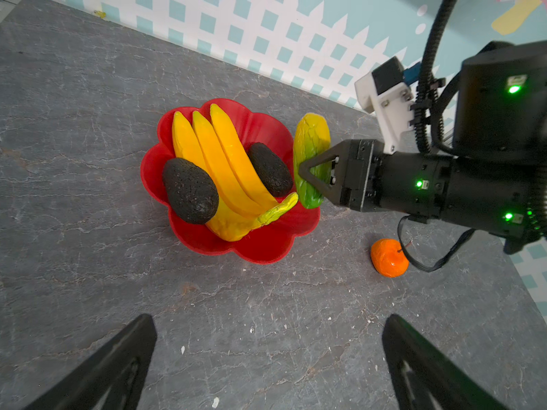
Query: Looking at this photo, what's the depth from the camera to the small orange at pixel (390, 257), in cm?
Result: 38.6 cm
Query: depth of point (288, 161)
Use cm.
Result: 39.7 cm
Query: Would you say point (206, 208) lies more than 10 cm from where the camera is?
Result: yes
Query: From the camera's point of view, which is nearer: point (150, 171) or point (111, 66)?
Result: point (150, 171)
